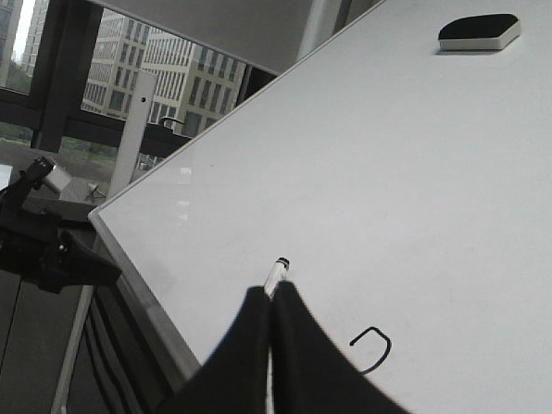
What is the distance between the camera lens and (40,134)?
5.678ft

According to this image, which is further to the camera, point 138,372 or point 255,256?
point 138,372

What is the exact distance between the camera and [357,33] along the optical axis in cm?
99.6

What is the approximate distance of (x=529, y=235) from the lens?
0.393 m

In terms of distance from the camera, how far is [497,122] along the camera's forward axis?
52.8 centimetres

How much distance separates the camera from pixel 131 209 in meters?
0.822

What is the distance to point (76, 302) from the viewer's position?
100.1cm

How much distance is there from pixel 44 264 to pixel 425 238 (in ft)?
1.185

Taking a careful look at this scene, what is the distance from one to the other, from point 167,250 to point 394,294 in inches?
13.99

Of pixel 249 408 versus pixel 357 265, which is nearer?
pixel 249 408

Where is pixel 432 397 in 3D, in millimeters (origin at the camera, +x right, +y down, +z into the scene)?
(111, 134, 327)

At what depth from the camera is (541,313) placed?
1.107ft

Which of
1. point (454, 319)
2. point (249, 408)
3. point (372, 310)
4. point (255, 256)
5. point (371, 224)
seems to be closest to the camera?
point (249, 408)

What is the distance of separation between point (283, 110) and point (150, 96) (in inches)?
10.59

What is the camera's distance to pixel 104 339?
2.580ft

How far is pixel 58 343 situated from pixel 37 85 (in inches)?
42.98

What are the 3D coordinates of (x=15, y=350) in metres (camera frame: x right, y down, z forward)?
(-0.556, 0.306, 0.981)

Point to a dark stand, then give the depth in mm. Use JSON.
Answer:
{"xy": [39, 244], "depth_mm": 435}

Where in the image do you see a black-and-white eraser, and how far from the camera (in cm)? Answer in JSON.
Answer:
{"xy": [478, 33], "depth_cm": 66.1}
